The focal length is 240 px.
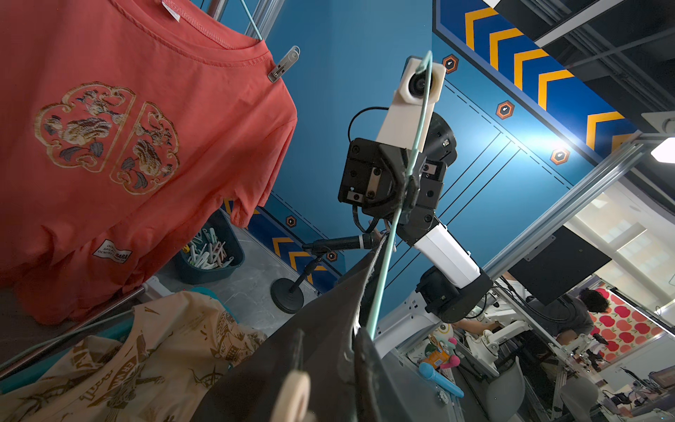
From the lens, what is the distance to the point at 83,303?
0.41 m

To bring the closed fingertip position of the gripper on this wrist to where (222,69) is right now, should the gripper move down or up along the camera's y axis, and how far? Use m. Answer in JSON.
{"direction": "up", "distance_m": 0.223}

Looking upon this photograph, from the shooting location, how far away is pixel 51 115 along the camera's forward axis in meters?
0.27

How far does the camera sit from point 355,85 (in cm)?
72.8

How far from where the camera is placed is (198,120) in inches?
13.23

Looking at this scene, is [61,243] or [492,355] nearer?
[61,243]

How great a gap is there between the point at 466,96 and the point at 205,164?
27.35 inches

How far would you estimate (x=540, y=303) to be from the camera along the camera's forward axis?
84.5cm

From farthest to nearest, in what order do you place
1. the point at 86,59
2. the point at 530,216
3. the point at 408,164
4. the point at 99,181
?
the point at 530,216
the point at 99,181
the point at 86,59
the point at 408,164

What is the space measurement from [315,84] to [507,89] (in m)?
0.55

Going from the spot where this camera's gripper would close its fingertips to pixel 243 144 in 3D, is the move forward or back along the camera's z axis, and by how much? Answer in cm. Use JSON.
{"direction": "forward", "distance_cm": 28.3}

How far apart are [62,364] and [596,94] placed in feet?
3.78

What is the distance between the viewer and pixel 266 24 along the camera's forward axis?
71.8 centimetres

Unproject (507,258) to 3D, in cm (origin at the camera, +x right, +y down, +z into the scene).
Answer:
(55.6, 14.9, 73.8)

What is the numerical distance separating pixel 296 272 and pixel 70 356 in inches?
26.10

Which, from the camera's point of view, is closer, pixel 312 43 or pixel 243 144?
pixel 243 144

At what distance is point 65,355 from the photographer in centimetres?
29.1

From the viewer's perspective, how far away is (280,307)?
0.70 m

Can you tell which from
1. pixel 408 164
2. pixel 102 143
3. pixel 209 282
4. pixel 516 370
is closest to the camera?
pixel 408 164

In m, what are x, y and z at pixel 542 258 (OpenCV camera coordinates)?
(0.740, 0.167, 0.819)

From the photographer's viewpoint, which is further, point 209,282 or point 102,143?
point 209,282

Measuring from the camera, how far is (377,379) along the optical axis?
2.66 inches

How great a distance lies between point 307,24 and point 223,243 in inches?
26.18

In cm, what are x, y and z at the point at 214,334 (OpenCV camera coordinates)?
(-21.5, 22.2, 43.9)

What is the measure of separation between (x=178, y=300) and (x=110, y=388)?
139 millimetres

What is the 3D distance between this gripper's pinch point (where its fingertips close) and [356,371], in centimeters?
2.1

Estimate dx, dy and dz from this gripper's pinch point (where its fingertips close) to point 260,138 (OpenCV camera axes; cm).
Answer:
(-11.4, -15.6, 28.9)
